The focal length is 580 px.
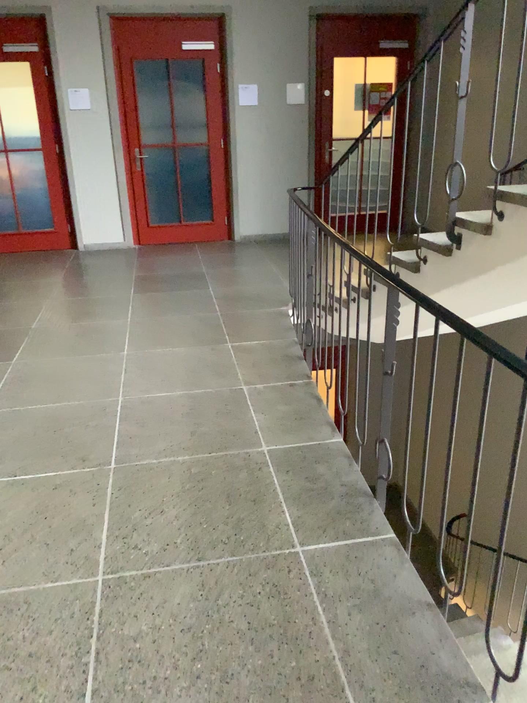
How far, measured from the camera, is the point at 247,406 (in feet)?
10.1

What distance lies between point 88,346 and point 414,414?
263 centimetres

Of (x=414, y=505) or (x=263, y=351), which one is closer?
(x=414, y=505)

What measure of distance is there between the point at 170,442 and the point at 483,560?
157 cm

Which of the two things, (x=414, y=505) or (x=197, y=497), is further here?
(x=197, y=497)

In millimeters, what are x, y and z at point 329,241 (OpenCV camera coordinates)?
(370, -564, 3219)

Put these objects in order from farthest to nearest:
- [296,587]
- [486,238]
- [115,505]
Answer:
[486,238] → [115,505] → [296,587]

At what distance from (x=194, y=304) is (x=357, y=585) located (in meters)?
3.13

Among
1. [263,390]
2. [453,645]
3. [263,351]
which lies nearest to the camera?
[453,645]

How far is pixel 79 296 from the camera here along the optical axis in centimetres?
498

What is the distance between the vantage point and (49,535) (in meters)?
2.16

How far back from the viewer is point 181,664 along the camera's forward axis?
1.64 m

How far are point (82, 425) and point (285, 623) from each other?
156cm

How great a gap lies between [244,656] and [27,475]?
1.33 meters

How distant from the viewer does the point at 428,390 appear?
5.83 ft

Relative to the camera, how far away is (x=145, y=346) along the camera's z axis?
3.89 meters

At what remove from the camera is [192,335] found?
4074 mm

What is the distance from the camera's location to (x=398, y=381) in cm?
205

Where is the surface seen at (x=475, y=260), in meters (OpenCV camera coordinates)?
(1.05, -0.41, 2.89)

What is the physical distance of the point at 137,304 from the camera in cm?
473

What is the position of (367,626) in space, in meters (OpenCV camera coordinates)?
(0.32, 0.85, 1.76)

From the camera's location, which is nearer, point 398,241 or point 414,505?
point 414,505

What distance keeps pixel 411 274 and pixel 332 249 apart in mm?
493
